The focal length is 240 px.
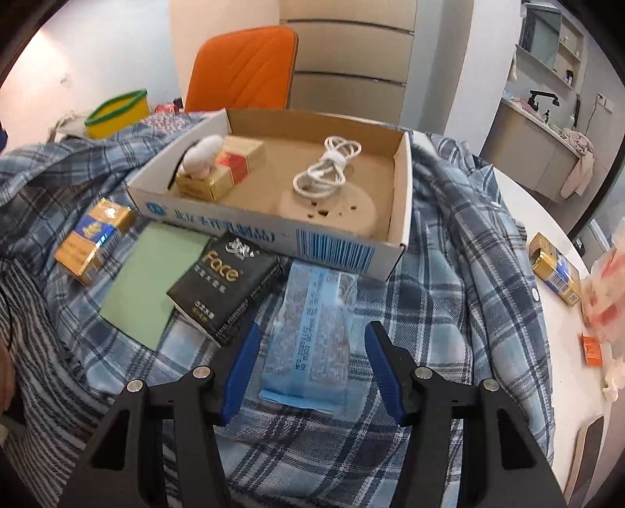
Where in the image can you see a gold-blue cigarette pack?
(94, 240)

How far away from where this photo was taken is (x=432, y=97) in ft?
3.265

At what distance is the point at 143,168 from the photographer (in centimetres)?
18.0

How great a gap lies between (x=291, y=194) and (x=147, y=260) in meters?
0.130

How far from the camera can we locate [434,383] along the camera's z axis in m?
0.066

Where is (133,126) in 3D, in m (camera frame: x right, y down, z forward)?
(-0.327, -0.251, 0.291)

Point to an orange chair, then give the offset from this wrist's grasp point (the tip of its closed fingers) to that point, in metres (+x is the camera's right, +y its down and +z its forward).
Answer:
(244, 68), offset (-0.145, -0.451, 0.241)

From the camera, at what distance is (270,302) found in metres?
0.153

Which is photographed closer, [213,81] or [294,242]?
[294,242]

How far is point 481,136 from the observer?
0.840m

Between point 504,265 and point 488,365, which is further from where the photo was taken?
point 504,265

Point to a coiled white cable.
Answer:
(328, 168)

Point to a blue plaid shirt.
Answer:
[461,242]

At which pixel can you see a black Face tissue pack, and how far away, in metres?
(229, 279), 0.137 metres

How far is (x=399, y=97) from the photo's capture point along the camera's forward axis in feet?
2.512

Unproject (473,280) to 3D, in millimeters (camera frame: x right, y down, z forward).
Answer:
(123, 13, 153)

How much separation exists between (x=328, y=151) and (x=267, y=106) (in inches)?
11.14

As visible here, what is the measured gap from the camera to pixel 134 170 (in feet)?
0.795

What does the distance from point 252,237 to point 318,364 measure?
10.4cm

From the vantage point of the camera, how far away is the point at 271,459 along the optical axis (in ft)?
0.313

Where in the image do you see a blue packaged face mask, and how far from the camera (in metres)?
(313,332), 0.103 metres

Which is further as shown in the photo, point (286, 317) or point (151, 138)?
point (151, 138)

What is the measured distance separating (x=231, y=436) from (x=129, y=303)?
12.0cm
